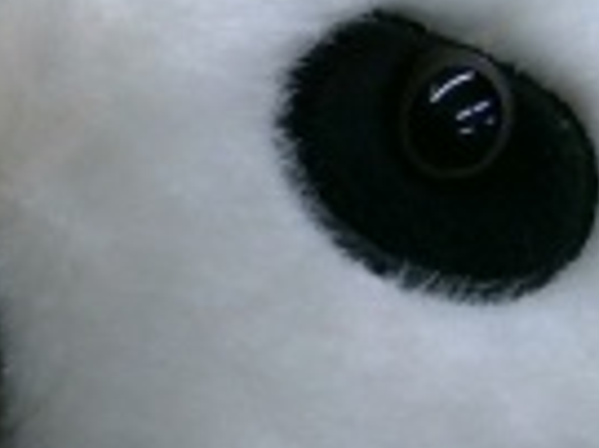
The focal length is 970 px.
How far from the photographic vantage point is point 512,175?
7.3cm

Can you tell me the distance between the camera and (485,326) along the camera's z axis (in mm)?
71

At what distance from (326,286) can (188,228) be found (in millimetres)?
11

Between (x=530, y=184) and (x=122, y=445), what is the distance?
3.7 centimetres

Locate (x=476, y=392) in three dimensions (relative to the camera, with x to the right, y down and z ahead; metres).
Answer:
(0.013, 0.012, 0.070)

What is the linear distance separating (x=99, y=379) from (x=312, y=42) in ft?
0.10

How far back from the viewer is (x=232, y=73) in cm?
7.9

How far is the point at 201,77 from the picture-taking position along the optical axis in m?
0.08

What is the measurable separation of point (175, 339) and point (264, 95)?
20 millimetres

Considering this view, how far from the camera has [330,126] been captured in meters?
0.07

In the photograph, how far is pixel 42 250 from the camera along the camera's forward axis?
78 millimetres

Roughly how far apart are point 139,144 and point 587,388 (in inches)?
1.50

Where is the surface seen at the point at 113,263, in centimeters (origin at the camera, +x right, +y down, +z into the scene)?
(-1.4, 0.3, 7.4)

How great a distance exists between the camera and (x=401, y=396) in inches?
2.74

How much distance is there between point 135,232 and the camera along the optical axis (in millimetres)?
72

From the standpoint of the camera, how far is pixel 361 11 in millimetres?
78

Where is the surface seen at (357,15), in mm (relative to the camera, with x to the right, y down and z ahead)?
(4, -16, 77)
